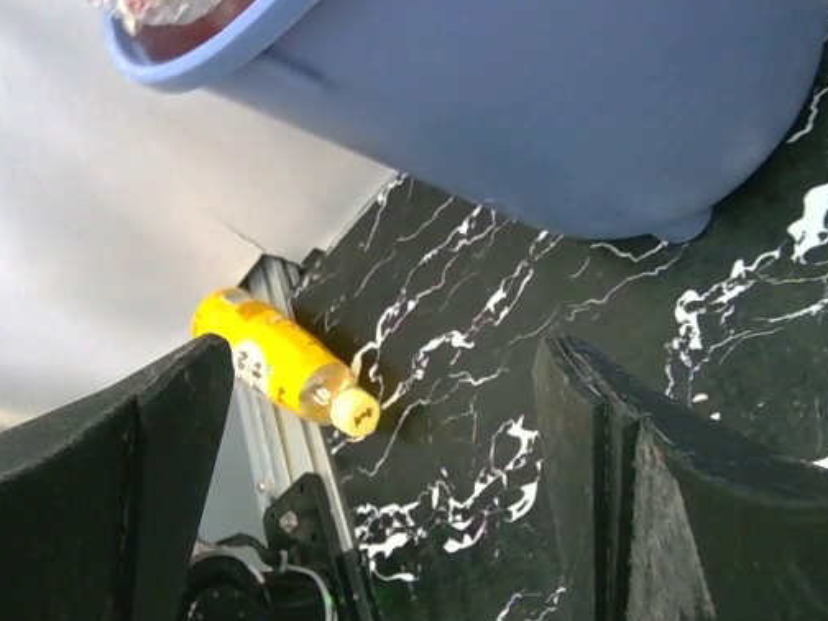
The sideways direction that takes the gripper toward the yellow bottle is left.
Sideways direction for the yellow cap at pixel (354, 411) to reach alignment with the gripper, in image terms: right.
